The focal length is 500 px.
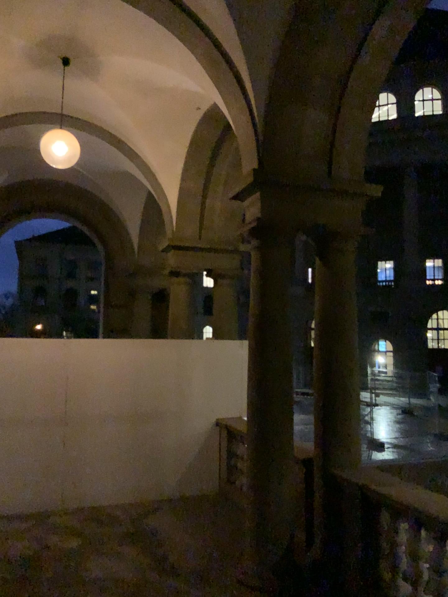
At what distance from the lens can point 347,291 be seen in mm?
4523

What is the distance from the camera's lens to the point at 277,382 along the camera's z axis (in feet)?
13.8

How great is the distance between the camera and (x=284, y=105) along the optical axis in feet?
14.0

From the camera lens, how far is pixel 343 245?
14.8 ft

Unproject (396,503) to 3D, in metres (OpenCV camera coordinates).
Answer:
(1.23, 1.50, 3.55)

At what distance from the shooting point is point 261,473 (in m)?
4.12

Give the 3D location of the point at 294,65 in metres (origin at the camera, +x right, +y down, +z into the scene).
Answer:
(0.59, -1.89, 4.16)

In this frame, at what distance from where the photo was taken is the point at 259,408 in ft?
13.7

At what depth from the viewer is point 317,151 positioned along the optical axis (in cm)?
451

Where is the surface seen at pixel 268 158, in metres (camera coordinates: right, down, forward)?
(0.39, -1.15, 4.31)

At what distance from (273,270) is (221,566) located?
2.67 m

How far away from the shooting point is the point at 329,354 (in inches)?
179

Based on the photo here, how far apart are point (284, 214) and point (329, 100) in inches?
43.0

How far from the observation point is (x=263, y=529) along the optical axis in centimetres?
408
